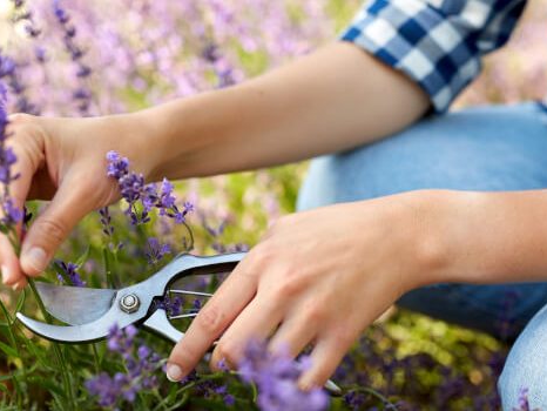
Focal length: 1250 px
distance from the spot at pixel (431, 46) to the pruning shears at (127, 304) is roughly 364 millimeters
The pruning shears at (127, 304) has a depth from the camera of 719 millimeters.
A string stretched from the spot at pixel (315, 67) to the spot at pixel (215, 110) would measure 111 millimeters.
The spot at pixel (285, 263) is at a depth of 703 millimeters.
